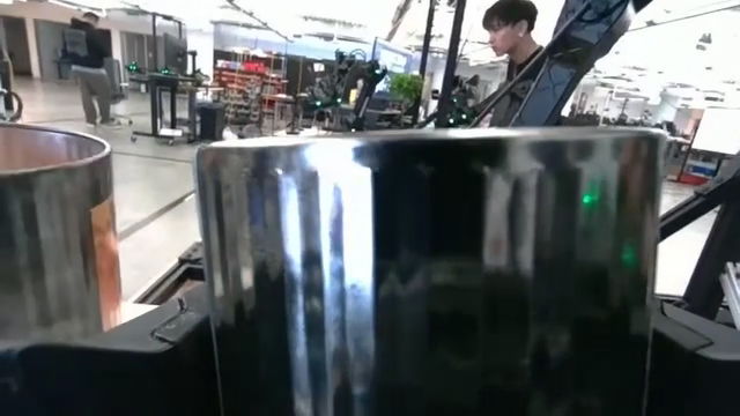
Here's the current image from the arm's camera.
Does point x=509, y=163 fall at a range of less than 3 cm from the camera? No
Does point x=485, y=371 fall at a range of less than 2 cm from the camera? No
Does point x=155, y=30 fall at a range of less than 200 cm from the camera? No
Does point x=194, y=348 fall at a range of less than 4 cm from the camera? No
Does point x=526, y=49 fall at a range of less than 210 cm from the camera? Yes
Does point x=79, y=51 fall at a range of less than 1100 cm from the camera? Yes
